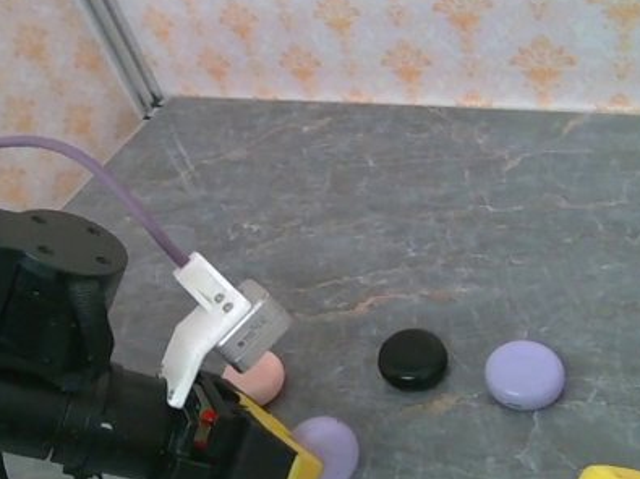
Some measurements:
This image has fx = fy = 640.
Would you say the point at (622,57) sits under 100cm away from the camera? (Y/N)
Y
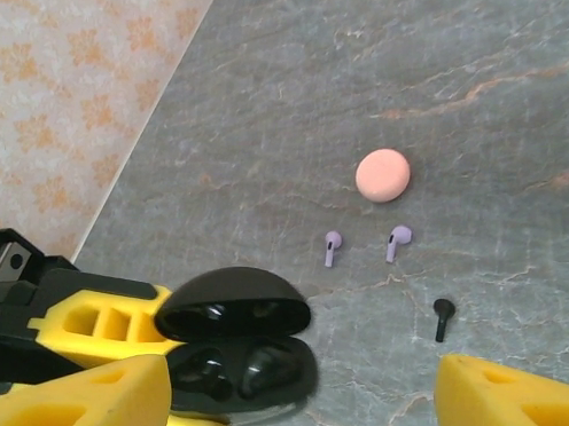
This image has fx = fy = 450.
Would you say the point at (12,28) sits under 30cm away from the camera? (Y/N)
N
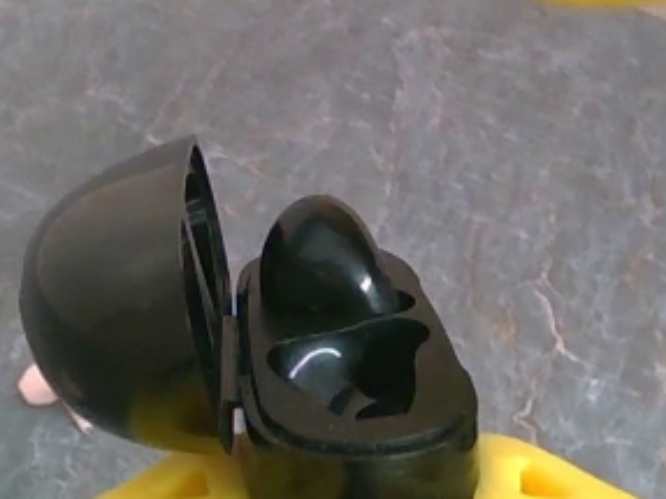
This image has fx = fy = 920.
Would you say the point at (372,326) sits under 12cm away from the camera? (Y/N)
Y
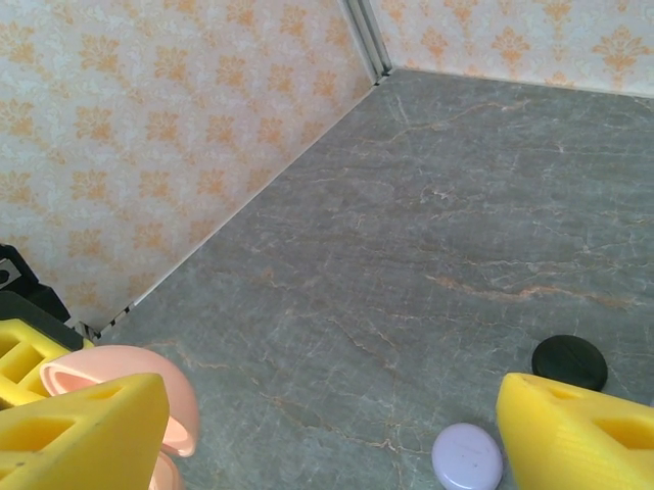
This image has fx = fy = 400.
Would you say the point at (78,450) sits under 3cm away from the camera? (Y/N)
N
